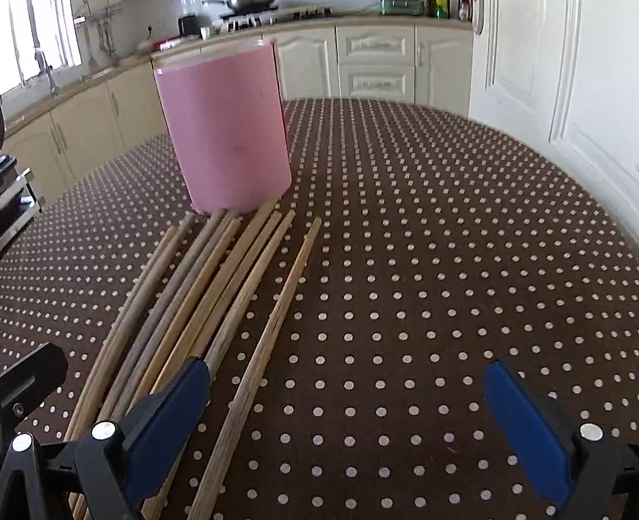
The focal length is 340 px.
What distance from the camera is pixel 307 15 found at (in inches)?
55.47

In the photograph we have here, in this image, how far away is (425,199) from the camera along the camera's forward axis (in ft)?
0.707

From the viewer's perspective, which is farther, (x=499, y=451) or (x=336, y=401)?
(x=336, y=401)

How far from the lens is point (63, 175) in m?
1.133

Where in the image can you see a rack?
(3, 201)

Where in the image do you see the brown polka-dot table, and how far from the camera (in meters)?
(430,264), 0.171 meters

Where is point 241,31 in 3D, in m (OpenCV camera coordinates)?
(-0.404, -1.114, 1.370)

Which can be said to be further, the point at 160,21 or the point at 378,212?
the point at 160,21

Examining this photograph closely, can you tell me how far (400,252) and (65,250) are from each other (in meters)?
0.259

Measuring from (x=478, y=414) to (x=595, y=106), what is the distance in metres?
0.351

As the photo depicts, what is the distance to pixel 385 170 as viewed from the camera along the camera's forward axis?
0.816 feet

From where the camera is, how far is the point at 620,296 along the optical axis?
0.439ft

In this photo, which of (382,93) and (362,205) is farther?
(382,93)

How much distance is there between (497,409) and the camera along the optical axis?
0.093 m

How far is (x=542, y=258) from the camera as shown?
0.533 ft

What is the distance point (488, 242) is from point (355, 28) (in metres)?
1.493

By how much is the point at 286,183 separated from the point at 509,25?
50.7 cm

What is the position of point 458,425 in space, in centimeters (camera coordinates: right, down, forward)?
(5.0, 6.1, 10.7)

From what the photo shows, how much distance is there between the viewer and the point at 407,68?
4.391 ft

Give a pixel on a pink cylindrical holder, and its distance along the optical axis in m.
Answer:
(226, 126), 0.176 m
